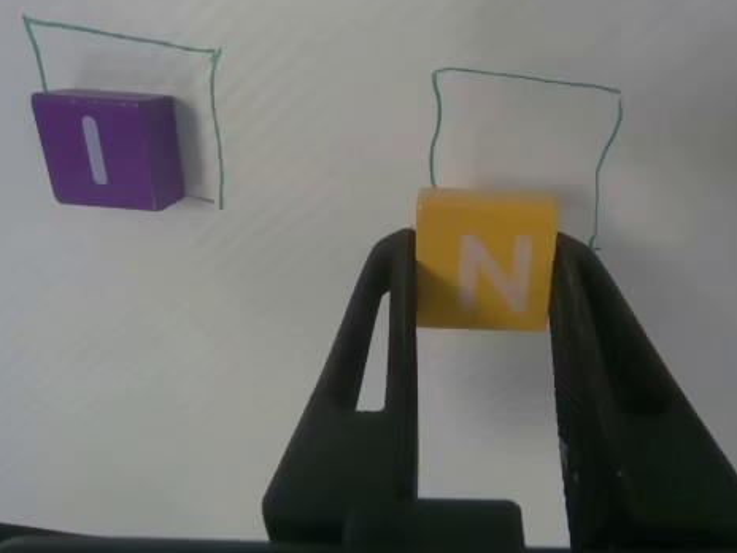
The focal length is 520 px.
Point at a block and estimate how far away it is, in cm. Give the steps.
Pixel: (483, 229)
Edge pixels: (416, 256), (552, 263)
Span in pixels = sqrt((552 - 416)^2 + (263 - 256)^2) = 136 px
Real span ≈ 3.1 cm
Distance = focal length * real span / span in pixels = 520 * 3.1 / 136 = 11.9 cm
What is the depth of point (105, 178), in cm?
13.7
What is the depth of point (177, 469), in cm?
19.9
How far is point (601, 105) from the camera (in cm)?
13.7
